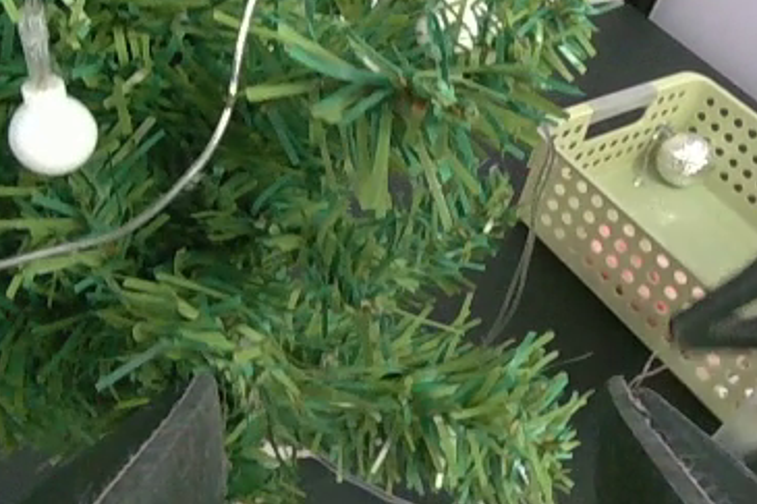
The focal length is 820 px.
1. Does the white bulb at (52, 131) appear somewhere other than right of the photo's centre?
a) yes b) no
a
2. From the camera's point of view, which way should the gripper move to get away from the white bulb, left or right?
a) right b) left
a
